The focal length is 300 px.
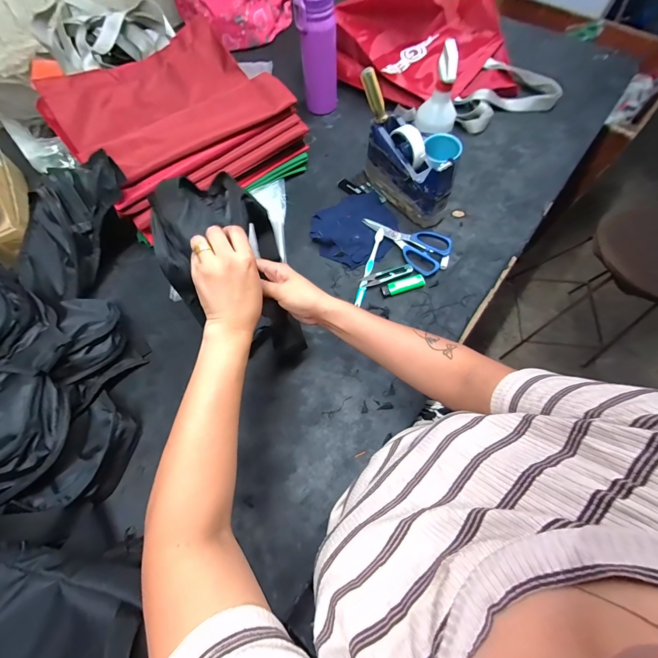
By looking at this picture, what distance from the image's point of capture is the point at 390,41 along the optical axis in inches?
32.22

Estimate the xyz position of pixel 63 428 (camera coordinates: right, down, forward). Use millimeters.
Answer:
(-365, 138, 413)

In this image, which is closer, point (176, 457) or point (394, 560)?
point (394, 560)

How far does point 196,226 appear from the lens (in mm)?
370

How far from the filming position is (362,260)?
0.578 metres

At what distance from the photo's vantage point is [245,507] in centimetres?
42.3

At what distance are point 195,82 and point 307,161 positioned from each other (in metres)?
0.306

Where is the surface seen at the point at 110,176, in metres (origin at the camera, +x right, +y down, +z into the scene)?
(-0.347, -0.242, 0.477)

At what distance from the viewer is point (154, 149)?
0.529m

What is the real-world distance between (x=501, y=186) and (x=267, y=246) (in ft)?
1.730

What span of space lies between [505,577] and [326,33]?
2.895 feet

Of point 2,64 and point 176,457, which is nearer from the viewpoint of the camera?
point 176,457

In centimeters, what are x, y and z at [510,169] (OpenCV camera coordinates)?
(40.5, -35.5, 66.9)

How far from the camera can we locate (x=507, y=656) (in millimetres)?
145

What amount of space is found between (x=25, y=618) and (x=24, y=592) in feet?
0.074

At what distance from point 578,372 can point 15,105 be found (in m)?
2.037

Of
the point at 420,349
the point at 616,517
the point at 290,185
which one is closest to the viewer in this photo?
the point at 616,517

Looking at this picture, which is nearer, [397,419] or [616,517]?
[616,517]

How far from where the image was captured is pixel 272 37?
2.898 feet

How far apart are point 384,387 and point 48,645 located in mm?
460

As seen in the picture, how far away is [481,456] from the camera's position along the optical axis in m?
0.231

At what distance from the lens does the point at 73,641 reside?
287mm

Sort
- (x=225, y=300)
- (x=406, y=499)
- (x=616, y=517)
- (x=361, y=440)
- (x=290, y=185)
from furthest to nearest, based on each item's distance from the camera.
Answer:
1. (x=290, y=185)
2. (x=361, y=440)
3. (x=225, y=300)
4. (x=406, y=499)
5. (x=616, y=517)
